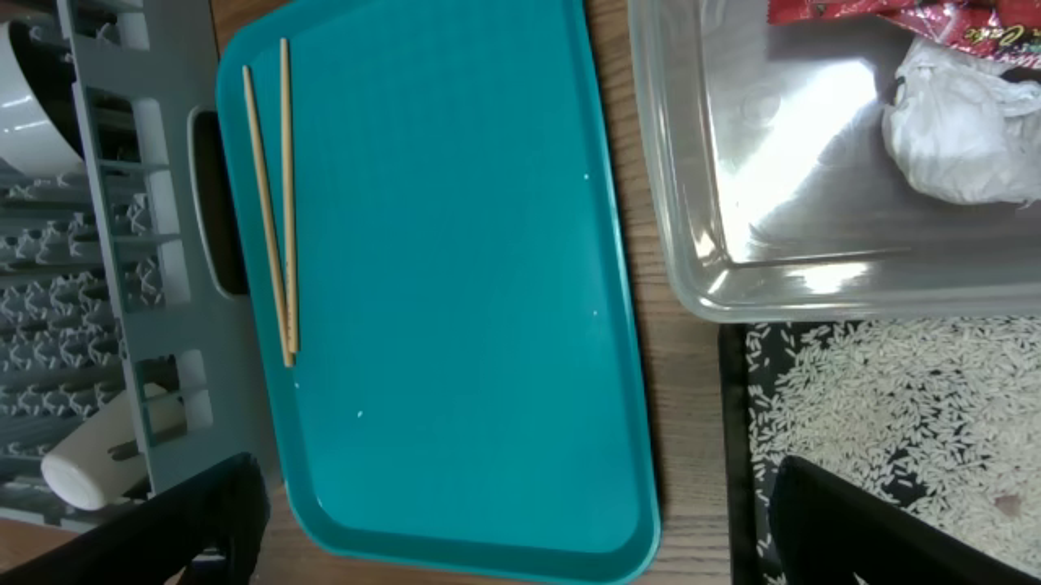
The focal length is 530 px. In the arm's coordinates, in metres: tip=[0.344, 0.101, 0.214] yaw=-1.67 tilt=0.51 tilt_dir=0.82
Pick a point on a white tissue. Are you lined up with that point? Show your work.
White tissue: pixel (963, 119)
Spot straight below the gripper: (679, 310)
Offset right in the image ~ 0.109 m
Offset up in the image ~ 0.088 m
Image right, in the arm's axes = (cos(yaw), sin(yaw)) = (cos(-1.67), sin(-1.67)) = (-0.099, -0.995)
Image up, in the arm's axes = (-sin(yaw), cos(yaw)) = (0.995, -0.099)
Move = offset right * image right + offset up * image up = 0.109 * (-0.099, -0.995) + 0.088 * (0.995, -0.099) = (0.077, -0.117) m
Goal = tip + move = (0.344, 0.101) + (0.077, -0.117) = (0.421, -0.016) m
Distance to move = sqrt(0.077**2 + (-0.117)**2) = 0.140 m
Lined up (within 0.02 m)? 0.140 >= 0.02, so no
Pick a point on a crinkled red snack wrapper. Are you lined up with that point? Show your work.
Crinkled red snack wrapper: pixel (993, 30)
Spot straight below the gripper: (679, 310)
Offset right in the image ~ 0.113 m
Offset up in the image ~ 0.119 m
Image right, in the arm's axes = (cos(yaw), sin(yaw)) = (cos(-1.67), sin(-1.67)) = (-0.099, -0.995)
Image up, in the arm's axes = (-sin(yaw), cos(yaw)) = (0.995, -0.099)
Move = offset right * image right + offset up * image up = 0.113 * (-0.099, -0.995) + 0.119 * (0.995, -0.099) = (0.107, -0.124) m
Goal = tip + move = (0.344, 0.101) + (0.107, -0.124) = (0.451, -0.023) m
Distance to move = sqrt(0.107**2 + (-0.124)**2) = 0.164 m
Lined up (within 0.02 m)? 0.164 >= 0.02, so no
